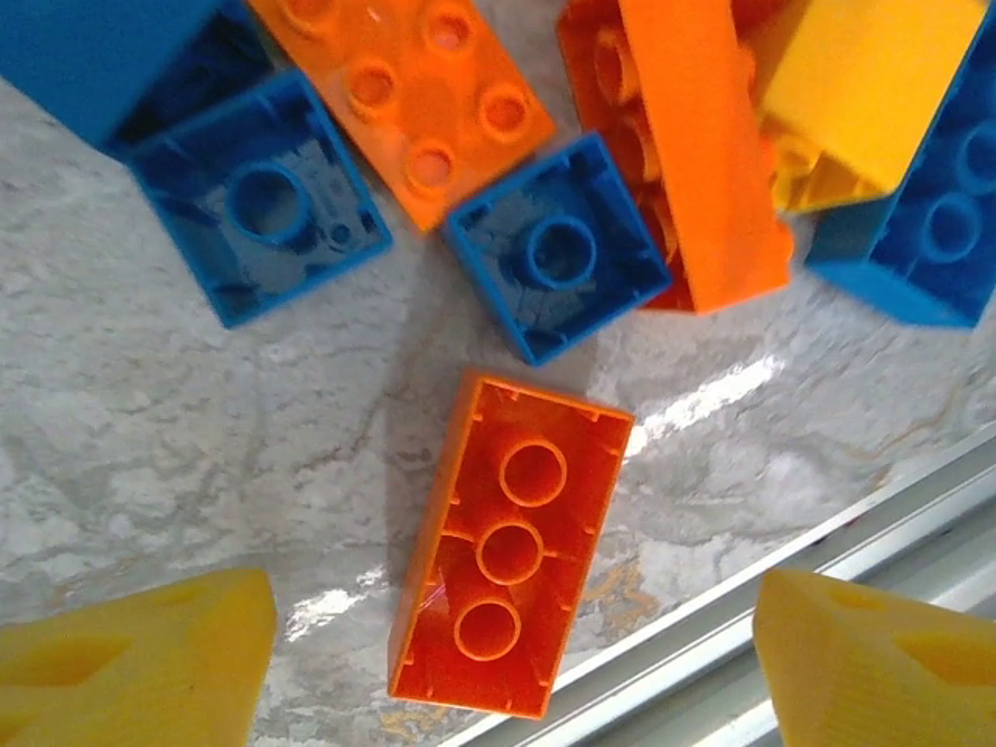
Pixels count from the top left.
If you average the pixel positions of the blue brick located at (119, 70) and the orange-red lego located at (424, 86), is the result to the left or right of the orange-red lego located at (424, 86)?
A) left
B) right
A) left
To set a sponge in the opposite half of the image from the blue brick located at (119, 70), should the robot put it in the left or right half?
A) left
B) right
B) right
If the screen darkens row by row starting at the bottom, which of the blue brick located at (119, 70) or the blue lego located at (557, 252) goes dark first?
A) the blue brick
B) the blue lego
B) the blue lego
If the image is covered over from the bottom upward, is the blue brick located at (119, 70) hidden before the blue lego located at (557, 252)?
A) yes
B) no
B) no
